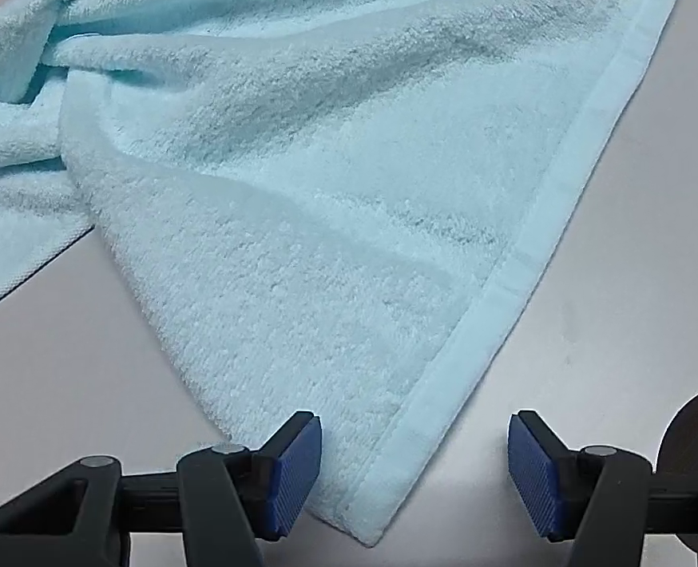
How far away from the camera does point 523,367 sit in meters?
0.183

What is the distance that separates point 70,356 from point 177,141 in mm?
91

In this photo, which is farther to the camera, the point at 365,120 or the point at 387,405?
the point at 365,120

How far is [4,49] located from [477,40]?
0.214 metres

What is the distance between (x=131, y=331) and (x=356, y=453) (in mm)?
95

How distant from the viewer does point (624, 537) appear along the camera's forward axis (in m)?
0.066

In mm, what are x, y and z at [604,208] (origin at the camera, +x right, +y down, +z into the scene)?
(91, -27, 199)

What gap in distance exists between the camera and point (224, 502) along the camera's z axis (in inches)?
3.20

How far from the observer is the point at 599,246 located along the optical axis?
0.194 m

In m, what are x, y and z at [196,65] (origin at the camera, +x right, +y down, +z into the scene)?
(-0.060, -0.083, 0.214)

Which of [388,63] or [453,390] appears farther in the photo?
[388,63]

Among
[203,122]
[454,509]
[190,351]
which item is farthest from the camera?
[203,122]

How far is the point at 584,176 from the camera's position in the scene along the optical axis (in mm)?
204

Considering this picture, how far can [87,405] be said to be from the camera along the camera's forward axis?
203mm

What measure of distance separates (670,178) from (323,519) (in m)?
0.172

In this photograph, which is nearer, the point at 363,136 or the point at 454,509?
the point at 454,509

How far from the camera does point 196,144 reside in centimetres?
21.8

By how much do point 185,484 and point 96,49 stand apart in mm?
218

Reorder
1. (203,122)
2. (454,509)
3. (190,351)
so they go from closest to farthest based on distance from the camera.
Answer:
(454,509), (190,351), (203,122)

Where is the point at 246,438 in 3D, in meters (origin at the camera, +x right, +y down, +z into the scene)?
(-0.033, 0.049, 0.185)

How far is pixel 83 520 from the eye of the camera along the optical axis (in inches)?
2.85

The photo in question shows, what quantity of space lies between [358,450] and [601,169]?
0.133 meters

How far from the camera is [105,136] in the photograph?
212 mm
